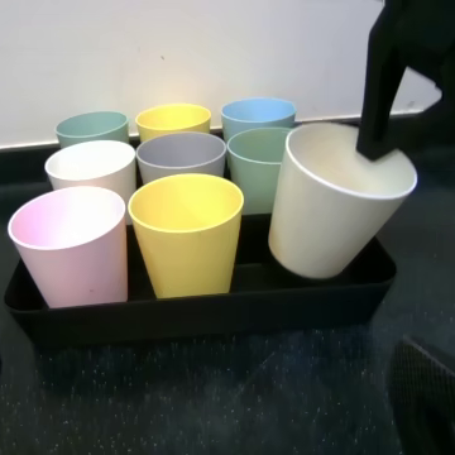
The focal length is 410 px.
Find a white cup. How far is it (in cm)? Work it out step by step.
Position in the image: (331, 201)
Opposite edges: (276, 191), (391, 214)
Span in the image = sqrt((391 - 276)^2 + (214 - 191)^2) = 117 px
True span: about 6.7 cm
Distance from the camera = focal length * true span / span in the image = 410 * 6.7 / 117 = 23.5 cm
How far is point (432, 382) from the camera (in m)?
0.081
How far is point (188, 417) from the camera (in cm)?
23.6
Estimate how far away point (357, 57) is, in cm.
43.7
